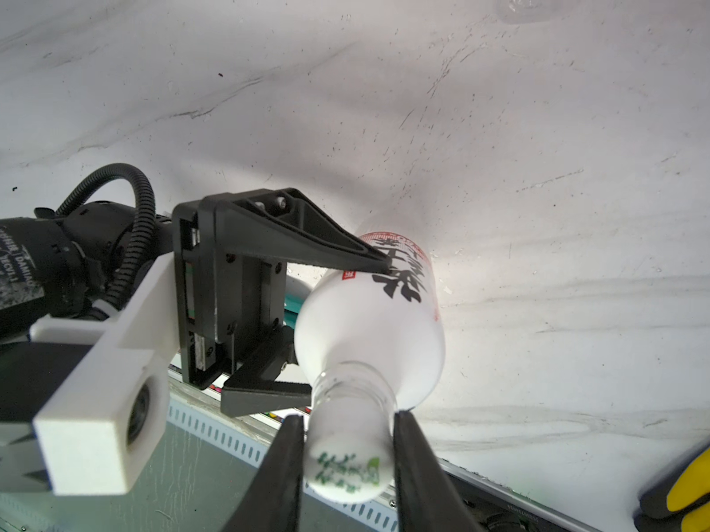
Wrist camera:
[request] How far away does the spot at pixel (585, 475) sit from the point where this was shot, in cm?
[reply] 33.2 centimetres.
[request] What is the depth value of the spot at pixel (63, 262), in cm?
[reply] 15.3 centimetres.
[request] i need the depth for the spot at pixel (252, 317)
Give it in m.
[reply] 0.194 metres.
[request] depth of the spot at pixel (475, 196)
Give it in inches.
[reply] 11.5 inches.
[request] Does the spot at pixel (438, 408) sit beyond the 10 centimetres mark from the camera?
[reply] Yes.
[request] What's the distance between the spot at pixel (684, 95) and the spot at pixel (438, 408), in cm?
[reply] 34.2 centimetres.
